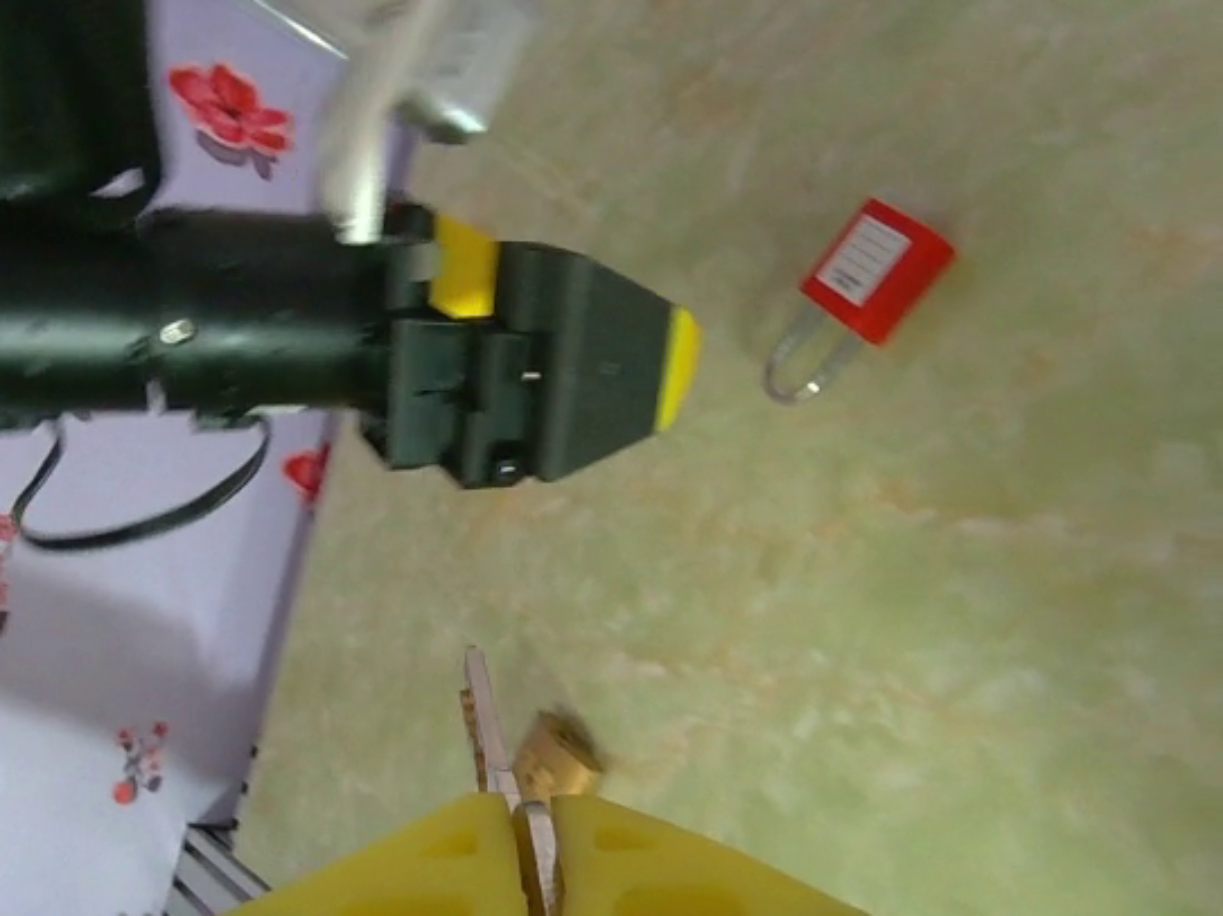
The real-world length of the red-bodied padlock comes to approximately 9.0cm.
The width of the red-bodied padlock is 4.1cm.
